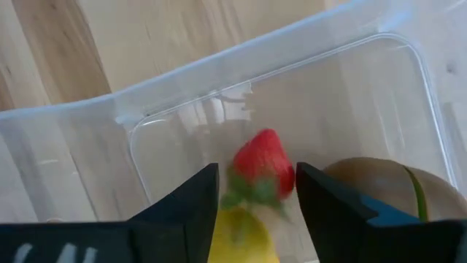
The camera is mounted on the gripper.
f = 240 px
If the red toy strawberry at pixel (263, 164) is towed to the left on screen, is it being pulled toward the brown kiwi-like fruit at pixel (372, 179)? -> no
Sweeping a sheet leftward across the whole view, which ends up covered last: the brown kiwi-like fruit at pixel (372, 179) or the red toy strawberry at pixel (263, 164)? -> the red toy strawberry
